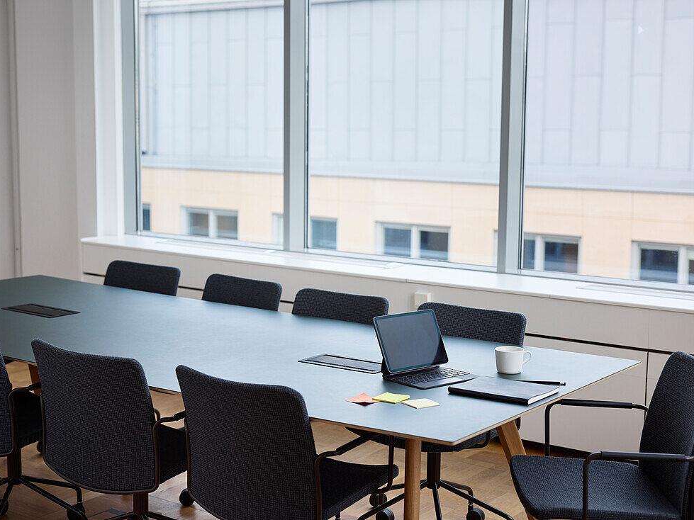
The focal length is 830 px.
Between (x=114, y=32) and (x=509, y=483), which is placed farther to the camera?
(x=114, y=32)

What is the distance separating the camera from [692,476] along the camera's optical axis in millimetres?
2682

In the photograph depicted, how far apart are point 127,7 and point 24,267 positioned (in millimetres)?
2430

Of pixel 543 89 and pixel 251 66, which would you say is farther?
pixel 251 66

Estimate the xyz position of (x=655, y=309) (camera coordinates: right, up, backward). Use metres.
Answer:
(1.60, -0.26, -4.30)

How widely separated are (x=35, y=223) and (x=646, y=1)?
520 cm

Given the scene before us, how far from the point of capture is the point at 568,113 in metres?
5.11

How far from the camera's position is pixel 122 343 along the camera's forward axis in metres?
3.58

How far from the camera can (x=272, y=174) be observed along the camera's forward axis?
652 cm

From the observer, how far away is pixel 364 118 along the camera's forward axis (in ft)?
19.7

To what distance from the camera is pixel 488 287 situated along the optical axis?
4792 millimetres

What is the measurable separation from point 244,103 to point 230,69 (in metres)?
0.31

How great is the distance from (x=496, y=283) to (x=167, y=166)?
3391 millimetres

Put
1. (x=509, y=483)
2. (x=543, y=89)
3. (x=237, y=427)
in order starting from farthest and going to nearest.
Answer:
(x=543, y=89)
(x=509, y=483)
(x=237, y=427)

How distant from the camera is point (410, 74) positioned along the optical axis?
575cm

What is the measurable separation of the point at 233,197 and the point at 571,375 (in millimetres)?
4155

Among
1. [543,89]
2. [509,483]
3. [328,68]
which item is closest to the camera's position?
[509,483]

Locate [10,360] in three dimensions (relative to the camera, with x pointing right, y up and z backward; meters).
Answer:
(-1.38, -0.41, -3.42)

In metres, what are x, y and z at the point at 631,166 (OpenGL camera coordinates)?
(1.69, 0.55, -4.92)

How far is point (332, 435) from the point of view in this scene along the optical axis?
16.2ft

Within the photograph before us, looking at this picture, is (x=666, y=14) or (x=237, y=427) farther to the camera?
(x=666, y=14)

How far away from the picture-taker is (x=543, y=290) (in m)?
4.73

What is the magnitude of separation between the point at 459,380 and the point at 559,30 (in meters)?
2.91
